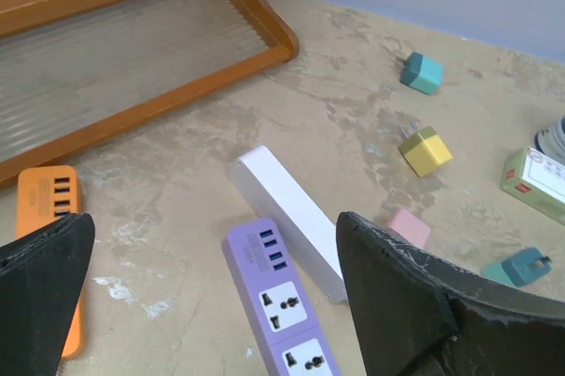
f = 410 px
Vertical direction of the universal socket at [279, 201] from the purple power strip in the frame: up
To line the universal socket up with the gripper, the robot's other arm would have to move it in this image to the left.
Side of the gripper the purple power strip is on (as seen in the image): right
